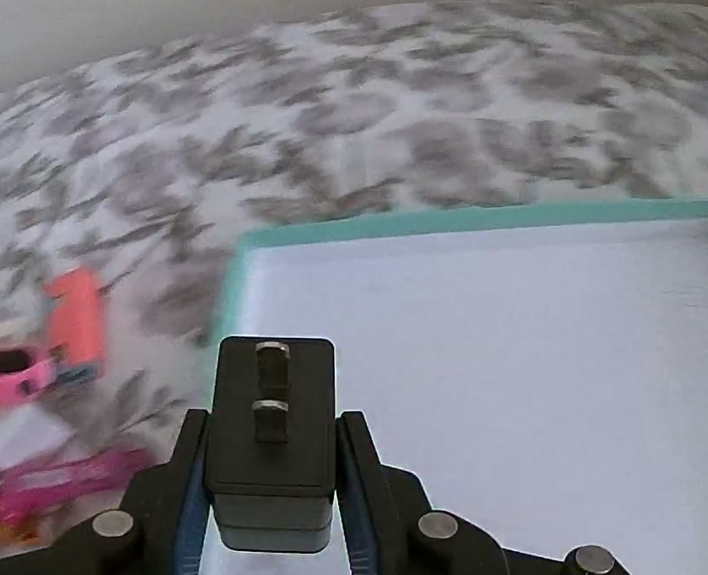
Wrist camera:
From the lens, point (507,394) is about 0.231 m away.
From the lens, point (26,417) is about 0.219 m away.
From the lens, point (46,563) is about 0.059 m away.
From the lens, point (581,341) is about 0.238 m away.
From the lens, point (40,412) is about 0.225 m away.
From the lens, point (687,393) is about 0.214 m away.
